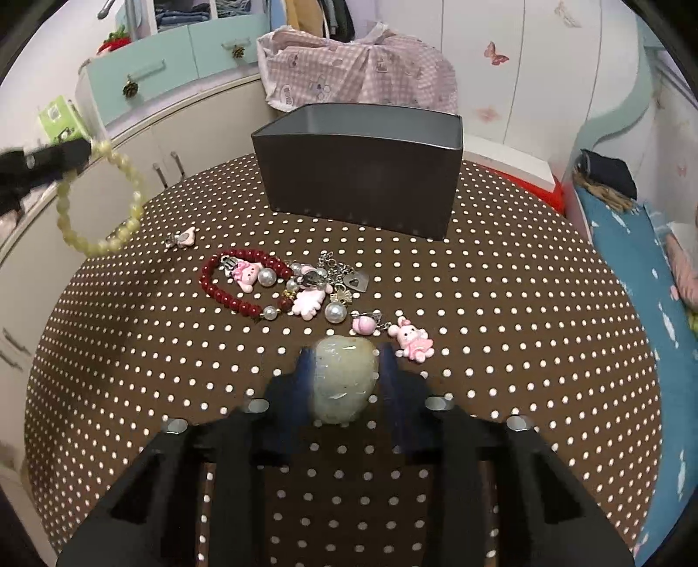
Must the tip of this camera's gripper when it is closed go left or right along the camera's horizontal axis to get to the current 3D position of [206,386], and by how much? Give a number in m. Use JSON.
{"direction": "left", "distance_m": 0.073}

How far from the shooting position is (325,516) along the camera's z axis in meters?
0.083

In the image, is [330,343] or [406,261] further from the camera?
[406,261]

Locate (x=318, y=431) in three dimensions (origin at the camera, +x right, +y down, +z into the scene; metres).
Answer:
(-0.011, 0.062, 0.108)

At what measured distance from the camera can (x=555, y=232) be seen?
180mm

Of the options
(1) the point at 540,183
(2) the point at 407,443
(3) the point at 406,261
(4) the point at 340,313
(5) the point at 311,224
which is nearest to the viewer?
(2) the point at 407,443

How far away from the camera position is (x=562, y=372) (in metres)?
0.109

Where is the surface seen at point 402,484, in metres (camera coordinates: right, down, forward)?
(0.024, 0.081, 0.090)

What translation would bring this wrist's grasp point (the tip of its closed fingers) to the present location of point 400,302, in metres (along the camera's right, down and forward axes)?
(0.031, -0.030, 0.019)

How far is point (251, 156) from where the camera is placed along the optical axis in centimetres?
29.8

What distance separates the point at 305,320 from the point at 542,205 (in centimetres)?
24.9

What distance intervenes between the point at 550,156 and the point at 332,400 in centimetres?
157.9

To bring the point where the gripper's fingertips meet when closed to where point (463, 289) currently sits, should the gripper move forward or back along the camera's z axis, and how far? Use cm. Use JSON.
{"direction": "forward", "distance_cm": 2.1}

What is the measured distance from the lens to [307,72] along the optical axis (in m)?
0.662

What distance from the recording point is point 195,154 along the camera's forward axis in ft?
2.289

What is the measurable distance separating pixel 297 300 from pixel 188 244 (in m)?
0.119

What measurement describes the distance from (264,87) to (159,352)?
103.3cm

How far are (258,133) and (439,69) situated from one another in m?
1.129

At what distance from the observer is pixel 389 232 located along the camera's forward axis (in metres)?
0.185

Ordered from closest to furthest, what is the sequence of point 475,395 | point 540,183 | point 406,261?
point 475,395 → point 406,261 → point 540,183

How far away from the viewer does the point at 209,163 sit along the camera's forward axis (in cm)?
76.2

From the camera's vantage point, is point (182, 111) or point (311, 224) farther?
point (182, 111)

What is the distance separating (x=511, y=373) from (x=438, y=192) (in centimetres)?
11.2

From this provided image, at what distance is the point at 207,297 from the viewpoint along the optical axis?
16.0 centimetres

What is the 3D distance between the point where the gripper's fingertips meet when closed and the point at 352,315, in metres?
0.028

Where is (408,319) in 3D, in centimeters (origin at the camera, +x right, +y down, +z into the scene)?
(3.3, 1.5, 13.3)

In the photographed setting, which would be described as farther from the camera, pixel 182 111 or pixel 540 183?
pixel 540 183
